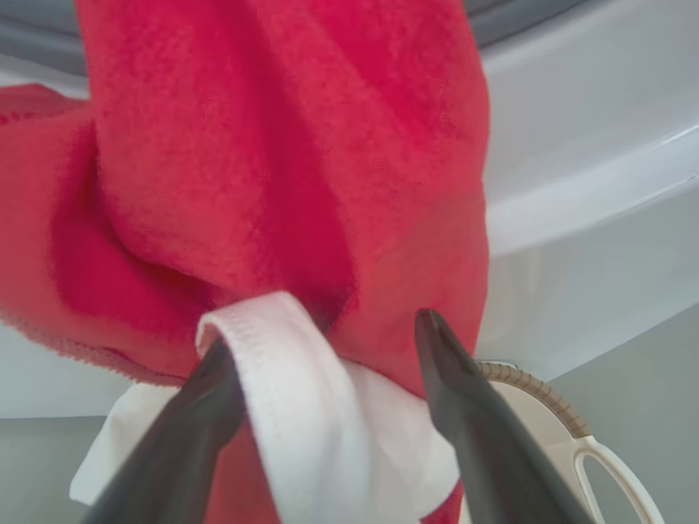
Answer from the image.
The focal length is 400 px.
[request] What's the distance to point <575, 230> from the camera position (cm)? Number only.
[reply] 15.1
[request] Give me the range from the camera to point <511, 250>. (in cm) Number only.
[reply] 15.6
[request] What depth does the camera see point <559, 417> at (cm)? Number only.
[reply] 26.0
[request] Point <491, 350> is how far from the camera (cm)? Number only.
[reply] 26.5
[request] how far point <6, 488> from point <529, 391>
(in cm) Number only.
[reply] 39.5
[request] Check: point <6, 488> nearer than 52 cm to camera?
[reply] yes
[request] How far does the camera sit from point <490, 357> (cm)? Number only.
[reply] 27.8
